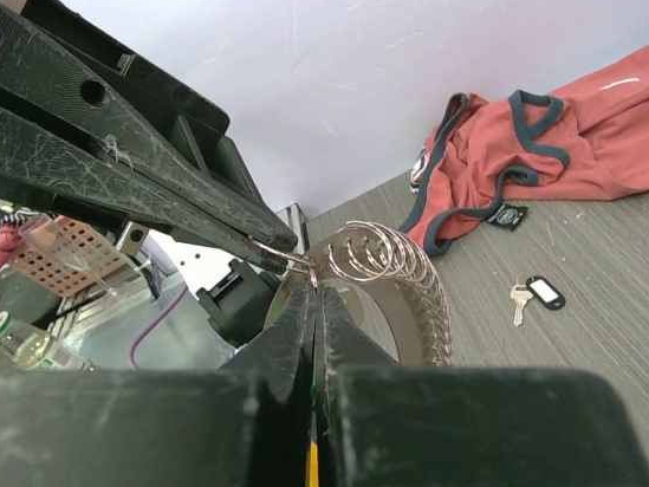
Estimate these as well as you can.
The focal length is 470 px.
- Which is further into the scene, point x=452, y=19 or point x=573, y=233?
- point x=452, y=19
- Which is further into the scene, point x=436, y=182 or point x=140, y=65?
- point x=436, y=182
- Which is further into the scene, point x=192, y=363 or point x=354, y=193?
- point x=354, y=193
